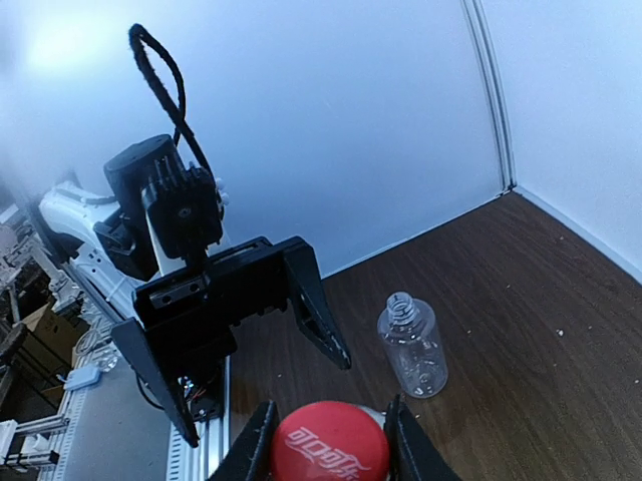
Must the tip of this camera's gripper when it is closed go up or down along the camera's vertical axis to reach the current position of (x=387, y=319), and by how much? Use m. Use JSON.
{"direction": "down", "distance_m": 0.035}

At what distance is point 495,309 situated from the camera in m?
0.481

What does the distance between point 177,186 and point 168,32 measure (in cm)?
51.2

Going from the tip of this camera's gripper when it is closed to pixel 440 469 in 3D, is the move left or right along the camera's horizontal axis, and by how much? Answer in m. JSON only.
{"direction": "right", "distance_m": 0.022}

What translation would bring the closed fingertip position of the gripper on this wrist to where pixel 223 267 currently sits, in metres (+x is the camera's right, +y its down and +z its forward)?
(-0.067, -0.036, 0.120)

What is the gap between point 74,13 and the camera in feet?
1.322

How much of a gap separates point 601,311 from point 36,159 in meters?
1.043

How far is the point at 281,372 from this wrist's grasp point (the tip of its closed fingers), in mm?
497

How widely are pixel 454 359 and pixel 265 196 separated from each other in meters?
0.450

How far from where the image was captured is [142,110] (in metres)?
0.528

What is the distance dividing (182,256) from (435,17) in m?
0.647

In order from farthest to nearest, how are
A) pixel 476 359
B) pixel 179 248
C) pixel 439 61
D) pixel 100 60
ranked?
1. pixel 439 61
2. pixel 100 60
3. pixel 476 359
4. pixel 179 248

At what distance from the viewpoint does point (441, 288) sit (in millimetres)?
566

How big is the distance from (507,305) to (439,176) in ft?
1.113

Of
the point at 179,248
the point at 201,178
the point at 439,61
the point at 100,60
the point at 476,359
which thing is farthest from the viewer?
the point at 439,61

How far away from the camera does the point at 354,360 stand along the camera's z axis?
1.697ft

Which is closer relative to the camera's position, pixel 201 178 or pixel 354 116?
pixel 201 178

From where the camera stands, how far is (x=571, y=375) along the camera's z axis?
1.119 ft

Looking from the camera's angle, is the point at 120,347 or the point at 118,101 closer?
the point at 120,347

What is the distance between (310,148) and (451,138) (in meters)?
0.307

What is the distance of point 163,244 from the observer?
165 mm

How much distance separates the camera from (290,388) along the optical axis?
514 mm

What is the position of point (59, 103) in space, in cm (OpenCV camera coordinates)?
(-50.7, -25.6, 47.5)

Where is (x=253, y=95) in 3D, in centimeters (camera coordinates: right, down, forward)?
(-12.9, -25.4, 56.2)

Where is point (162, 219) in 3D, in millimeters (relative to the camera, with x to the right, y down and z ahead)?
(-80, -9, 152)

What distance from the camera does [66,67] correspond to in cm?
44.7
